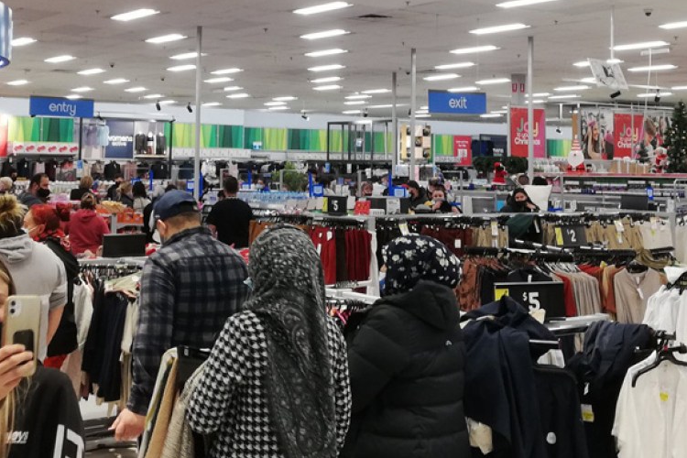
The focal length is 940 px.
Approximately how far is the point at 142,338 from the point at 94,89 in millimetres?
23299

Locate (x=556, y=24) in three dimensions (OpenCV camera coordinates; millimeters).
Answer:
(3236, -3114, 14436)

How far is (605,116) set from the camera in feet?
67.8

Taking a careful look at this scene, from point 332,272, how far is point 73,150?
18369 mm

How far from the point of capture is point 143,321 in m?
4.07

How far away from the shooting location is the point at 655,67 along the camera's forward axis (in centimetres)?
1944

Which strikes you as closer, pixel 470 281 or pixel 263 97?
pixel 470 281

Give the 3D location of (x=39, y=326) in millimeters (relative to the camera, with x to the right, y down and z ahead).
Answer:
(-560, 180, 1726)

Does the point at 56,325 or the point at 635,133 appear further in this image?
the point at 635,133

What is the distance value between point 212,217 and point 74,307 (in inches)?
177

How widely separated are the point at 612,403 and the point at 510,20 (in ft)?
37.3

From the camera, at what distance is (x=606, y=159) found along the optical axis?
2103 centimetres

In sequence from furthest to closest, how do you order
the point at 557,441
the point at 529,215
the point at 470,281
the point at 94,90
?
the point at 94,90, the point at 529,215, the point at 470,281, the point at 557,441

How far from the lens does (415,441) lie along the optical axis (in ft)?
9.82

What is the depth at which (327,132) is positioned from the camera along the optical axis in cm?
3155

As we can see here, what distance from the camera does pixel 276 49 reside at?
1778 centimetres

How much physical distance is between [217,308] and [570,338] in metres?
1.56

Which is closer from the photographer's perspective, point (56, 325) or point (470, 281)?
point (56, 325)

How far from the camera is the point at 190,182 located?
78.0 feet

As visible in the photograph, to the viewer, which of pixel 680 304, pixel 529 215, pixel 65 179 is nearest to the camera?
pixel 680 304

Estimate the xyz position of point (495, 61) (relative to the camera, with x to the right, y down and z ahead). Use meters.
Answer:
(3.03, -3.34, 18.96)

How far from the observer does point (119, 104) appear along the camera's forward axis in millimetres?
30893

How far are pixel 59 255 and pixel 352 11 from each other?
8927mm
